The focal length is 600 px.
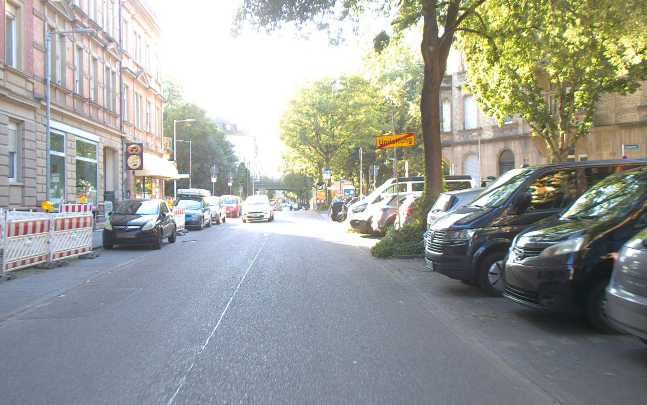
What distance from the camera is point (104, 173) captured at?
105 ft

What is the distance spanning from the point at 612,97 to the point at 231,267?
1059 inches

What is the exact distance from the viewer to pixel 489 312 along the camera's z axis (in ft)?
26.3

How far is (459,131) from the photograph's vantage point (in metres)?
40.6

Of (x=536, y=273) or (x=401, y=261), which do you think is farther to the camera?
(x=401, y=261)

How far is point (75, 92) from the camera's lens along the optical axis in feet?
83.8

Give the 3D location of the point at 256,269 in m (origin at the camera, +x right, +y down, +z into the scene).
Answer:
(-1.41, 1.34, 12.70)

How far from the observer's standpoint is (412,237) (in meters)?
15.0

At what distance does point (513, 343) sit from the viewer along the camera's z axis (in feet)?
21.0

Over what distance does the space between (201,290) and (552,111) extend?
101 feet

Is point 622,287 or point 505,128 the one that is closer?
point 622,287

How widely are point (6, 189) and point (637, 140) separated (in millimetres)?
29348

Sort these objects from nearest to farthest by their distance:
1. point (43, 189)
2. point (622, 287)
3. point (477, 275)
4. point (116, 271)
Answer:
1. point (622, 287)
2. point (477, 275)
3. point (116, 271)
4. point (43, 189)

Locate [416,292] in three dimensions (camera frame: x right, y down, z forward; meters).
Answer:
(1.51, 1.39, 9.81)

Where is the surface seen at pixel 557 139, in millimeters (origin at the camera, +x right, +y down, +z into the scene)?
(13526, -3470, 34875)

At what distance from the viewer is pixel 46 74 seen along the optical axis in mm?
22548

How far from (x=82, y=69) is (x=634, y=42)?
2180cm

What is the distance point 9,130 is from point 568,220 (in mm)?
18205

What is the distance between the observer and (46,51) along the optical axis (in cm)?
2259

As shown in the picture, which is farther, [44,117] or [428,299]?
[44,117]

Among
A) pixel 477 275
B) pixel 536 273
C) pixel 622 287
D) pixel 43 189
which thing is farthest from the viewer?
pixel 43 189

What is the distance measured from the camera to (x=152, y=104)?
131 feet

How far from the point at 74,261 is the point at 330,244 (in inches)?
300
